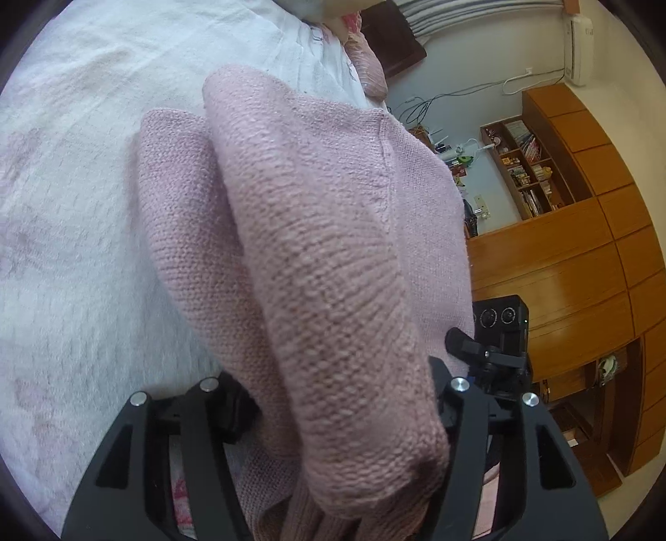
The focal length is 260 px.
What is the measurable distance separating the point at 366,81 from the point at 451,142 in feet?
6.263

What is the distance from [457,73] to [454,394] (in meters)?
2.346

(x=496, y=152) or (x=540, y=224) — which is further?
(x=496, y=152)

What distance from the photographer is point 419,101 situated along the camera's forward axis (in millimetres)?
1736

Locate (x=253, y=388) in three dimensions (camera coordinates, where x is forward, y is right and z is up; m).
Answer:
(0.077, -0.027, -0.038)

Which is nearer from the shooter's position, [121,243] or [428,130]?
[121,243]

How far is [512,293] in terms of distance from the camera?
4.629ft

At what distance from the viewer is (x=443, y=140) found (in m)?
2.163

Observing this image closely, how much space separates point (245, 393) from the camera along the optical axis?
79 millimetres

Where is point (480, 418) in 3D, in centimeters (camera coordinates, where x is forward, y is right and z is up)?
(6.0, 4.5, -4.5)

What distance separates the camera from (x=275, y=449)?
0.079m

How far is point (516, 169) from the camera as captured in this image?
1.846m

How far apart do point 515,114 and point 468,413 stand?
3.016 meters

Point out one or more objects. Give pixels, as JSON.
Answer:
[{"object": "bed", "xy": [83, 207]}]

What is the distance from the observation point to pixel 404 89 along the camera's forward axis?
1621mm

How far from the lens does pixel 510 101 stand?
5.262 feet

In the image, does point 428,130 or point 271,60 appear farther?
point 428,130

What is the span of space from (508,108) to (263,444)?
294.6 centimetres
